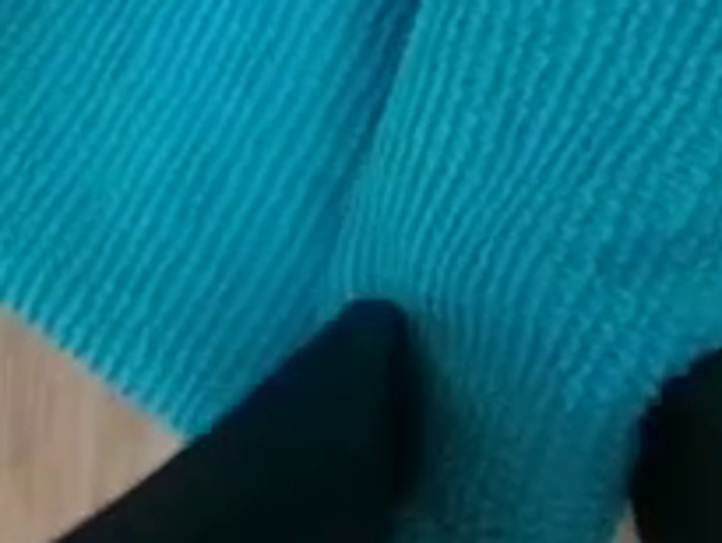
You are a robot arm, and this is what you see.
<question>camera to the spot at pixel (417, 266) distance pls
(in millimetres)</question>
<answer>100</answer>
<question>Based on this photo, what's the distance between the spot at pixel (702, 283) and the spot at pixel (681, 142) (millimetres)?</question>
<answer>12</answer>
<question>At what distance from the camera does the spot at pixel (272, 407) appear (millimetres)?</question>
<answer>82</answer>
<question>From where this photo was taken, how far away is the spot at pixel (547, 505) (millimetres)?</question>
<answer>99</answer>
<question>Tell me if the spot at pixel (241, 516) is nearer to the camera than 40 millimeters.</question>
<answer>no</answer>
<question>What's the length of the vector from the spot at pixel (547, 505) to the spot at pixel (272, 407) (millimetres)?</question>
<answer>30</answer>
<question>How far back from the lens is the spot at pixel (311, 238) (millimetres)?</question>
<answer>109</answer>
